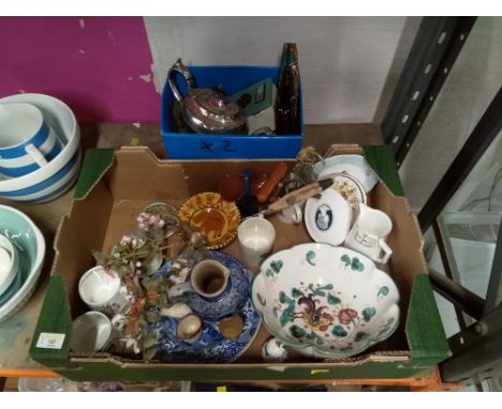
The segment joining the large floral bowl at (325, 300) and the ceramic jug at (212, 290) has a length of 19 centimetres.
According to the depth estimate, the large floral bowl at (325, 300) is 102 centimetres from the camera.
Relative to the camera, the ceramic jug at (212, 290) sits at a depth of 99 centimetres.
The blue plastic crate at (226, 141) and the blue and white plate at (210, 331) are 31 centimetres apart.
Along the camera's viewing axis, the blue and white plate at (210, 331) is 99 centimetres out.
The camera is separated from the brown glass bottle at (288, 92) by 102 centimetres.
